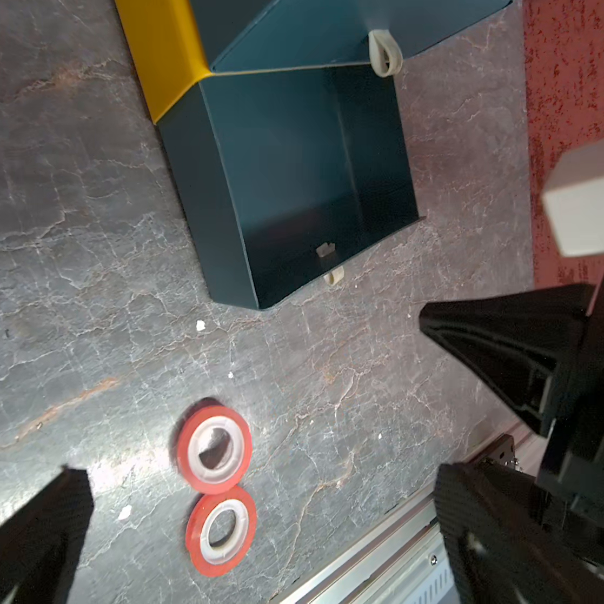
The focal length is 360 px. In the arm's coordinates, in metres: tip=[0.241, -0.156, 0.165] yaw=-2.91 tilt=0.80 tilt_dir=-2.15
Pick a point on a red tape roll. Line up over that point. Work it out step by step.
Red tape roll: at (216, 559)
Where the gripper would land: (109, 377)
Error right in the picture ≈ 0.072 m
Error up in the picture ≈ -0.127 m
Picture right, in the arm's axes = (cos(yaw), sin(yaw)) = (cos(-2.91), sin(-2.91)) = (-0.973, -0.230)
Picture up, in the arm's axes = (-sin(yaw), cos(yaw)) = (0.230, -0.973)
Move = error right · picture right + error up · picture up = 0.072 · (-0.973, -0.230) + (-0.127) · (0.230, -0.973) = (-0.099, 0.107) m
Goal = tip + move = (0.241, -0.156) + (-0.099, 0.107) = (0.142, -0.049) m
Distance to move = √((-0.099)² + 0.107²) = 0.146 m
Already lined up (within 0.02 m)? 0.146 ≥ 0.02, so no
